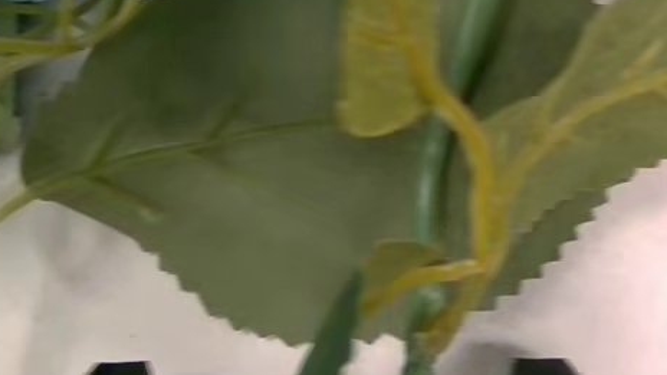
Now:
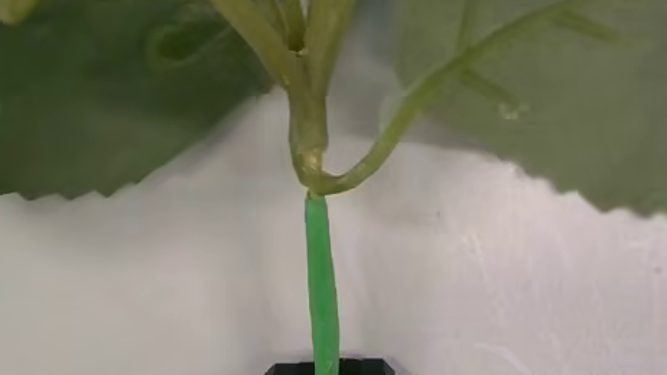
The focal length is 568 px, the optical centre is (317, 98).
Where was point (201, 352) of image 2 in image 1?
out of view
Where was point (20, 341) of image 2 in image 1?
out of view
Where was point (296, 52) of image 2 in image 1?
out of view
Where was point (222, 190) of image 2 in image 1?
out of view
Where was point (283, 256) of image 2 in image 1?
out of view
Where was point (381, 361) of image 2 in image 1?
out of view
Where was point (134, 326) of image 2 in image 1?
out of view
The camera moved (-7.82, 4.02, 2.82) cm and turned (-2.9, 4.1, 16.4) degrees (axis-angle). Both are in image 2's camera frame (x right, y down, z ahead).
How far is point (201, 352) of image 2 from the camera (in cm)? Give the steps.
In image 1: out of view, so can't triangulate
Estimated depth ≈ 10.4 cm
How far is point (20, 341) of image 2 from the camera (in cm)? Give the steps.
In image 1: out of view, so can't triangulate
Estimated depth ≈ 11.0 cm
